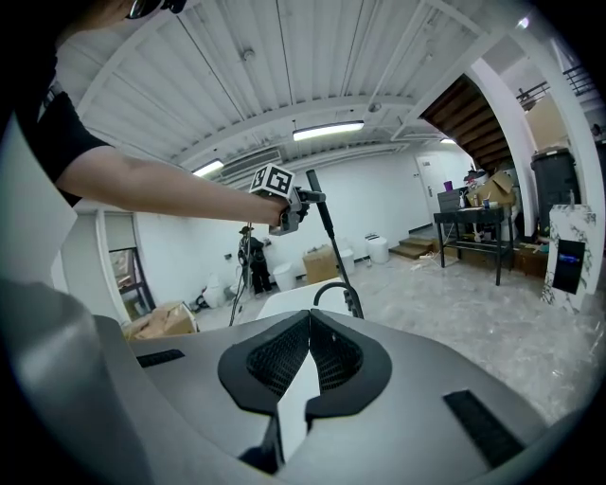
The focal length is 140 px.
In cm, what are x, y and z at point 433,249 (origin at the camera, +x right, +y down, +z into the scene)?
(252.0, 18.8, 238.1)

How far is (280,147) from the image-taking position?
2673 millimetres

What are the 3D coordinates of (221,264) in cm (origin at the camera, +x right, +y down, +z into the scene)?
(-236.5, 65.5, 346.2)

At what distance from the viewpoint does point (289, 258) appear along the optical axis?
3433 mm

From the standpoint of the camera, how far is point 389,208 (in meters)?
3.355

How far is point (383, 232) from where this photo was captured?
11.163ft

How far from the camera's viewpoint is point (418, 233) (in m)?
3.354

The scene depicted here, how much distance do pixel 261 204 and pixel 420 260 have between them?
3022 mm

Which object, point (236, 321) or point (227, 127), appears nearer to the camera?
point (227, 127)

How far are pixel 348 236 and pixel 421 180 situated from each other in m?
2.762

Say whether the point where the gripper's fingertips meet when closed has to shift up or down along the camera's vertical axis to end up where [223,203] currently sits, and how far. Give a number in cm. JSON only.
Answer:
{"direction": "up", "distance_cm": 12.1}

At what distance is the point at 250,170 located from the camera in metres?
2.705

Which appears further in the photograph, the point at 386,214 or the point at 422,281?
the point at 386,214

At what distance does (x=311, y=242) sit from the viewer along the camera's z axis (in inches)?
134.12

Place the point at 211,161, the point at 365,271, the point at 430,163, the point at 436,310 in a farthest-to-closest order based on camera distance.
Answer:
1. the point at 430,163
2. the point at 365,271
3. the point at 211,161
4. the point at 436,310

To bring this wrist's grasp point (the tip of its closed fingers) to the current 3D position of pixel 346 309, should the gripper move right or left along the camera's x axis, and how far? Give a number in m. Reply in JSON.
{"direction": "right", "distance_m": 0.247}

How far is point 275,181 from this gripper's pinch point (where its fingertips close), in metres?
0.267

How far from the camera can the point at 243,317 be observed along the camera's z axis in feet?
7.489

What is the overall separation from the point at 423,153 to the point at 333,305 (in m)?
5.001

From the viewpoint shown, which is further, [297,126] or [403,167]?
[403,167]

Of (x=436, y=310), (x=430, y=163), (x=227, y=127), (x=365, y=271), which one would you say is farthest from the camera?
(x=430, y=163)

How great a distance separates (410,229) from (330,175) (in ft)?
8.376

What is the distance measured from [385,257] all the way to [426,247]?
87.7cm

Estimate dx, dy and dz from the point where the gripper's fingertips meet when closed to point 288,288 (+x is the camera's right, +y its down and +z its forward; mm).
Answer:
(-417, 921, 2692)

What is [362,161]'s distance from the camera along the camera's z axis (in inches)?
128.15

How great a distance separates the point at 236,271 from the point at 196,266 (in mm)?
1308

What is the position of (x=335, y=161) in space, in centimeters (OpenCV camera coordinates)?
(62.8, -188.3, 314.0)
